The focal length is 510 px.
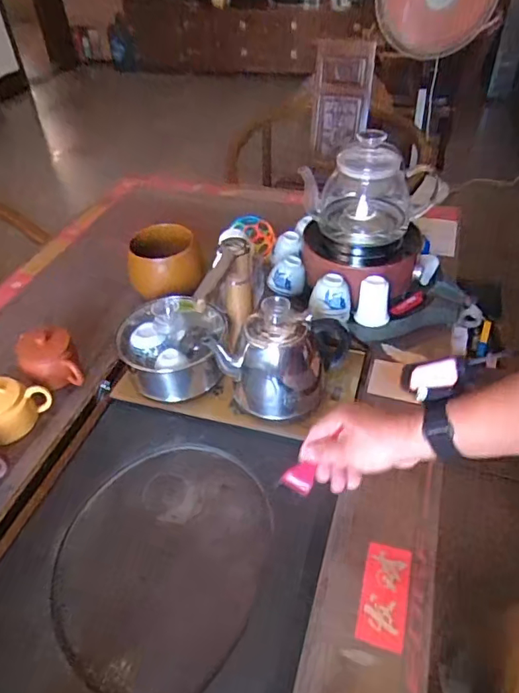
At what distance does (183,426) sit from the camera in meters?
0.762

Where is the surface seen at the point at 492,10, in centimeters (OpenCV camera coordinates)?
(106.7, -153.8, 231.9)

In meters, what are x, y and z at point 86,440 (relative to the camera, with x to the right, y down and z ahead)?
(-0.257, 0.140, 0.751)

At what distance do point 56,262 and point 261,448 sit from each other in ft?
1.894

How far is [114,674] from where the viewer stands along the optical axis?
53.1 centimetres

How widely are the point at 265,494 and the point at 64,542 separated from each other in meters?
0.260

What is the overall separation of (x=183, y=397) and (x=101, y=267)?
43.2cm

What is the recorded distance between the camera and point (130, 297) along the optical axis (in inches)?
42.37

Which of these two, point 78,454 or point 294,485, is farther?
point 78,454

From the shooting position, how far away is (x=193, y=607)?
0.591 metres

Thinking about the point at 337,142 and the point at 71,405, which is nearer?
the point at 71,405

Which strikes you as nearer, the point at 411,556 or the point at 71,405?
the point at 411,556

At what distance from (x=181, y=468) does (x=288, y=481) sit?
0.596 ft

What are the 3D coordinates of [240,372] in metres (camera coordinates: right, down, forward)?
(-0.027, 0.038, 0.728)

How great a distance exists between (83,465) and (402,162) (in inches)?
25.87

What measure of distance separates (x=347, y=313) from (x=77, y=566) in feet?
1.696

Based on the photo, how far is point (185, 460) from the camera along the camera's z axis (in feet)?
2.371

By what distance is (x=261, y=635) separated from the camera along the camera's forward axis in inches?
22.71

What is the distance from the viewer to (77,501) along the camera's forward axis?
2.229 ft

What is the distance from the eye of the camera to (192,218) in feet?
4.605

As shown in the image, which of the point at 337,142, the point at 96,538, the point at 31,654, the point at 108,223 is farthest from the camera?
the point at 337,142

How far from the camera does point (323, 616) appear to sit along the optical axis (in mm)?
532

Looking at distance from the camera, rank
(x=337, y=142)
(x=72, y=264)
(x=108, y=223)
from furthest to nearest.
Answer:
(x=337, y=142) → (x=108, y=223) → (x=72, y=264)
